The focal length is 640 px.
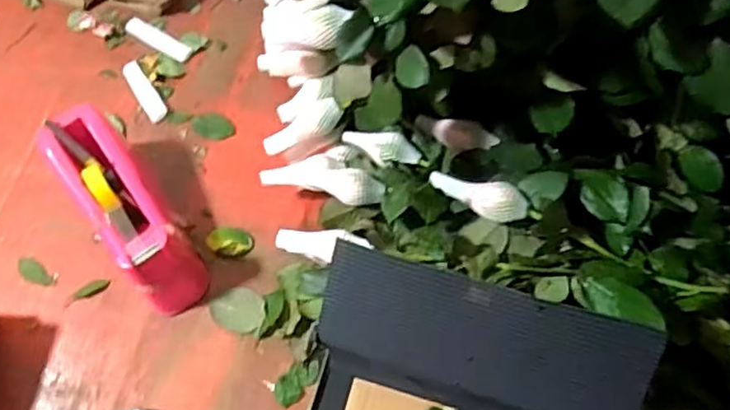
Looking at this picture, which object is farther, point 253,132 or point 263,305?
point 253,132

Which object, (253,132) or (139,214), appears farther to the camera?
(253,132)

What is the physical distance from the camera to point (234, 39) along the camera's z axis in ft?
2.493

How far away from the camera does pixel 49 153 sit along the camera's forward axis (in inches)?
22.95

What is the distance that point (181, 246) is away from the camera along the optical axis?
578 millimetres

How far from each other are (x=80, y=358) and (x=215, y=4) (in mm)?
446

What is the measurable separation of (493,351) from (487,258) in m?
0.126

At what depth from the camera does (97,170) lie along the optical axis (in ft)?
1.920

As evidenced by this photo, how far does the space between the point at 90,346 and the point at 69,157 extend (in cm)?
18.4

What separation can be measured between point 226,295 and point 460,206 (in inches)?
9.71

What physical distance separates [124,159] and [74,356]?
196 millimetres

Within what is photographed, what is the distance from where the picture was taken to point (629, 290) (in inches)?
18.65

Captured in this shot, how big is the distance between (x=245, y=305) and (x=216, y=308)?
0.029m

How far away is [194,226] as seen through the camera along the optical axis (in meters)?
0.655

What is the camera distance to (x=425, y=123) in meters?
0.620

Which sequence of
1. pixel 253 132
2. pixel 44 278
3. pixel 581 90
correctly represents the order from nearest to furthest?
pixel 581 90 < pixel 44 278 < pixel 253 132

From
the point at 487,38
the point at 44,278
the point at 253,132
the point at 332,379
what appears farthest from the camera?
the point at 253,132

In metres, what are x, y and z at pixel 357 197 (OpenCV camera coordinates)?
(-0.007, -0.008, 0.597)

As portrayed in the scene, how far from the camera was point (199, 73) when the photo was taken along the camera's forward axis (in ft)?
2.424

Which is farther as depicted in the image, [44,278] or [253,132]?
[253,132]

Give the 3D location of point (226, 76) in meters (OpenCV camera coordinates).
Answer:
(-0.164, -0.153, 0.741)

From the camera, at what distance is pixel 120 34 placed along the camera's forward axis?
76.1 cm

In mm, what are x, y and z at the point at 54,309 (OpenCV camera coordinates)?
(-313, 105, 627)
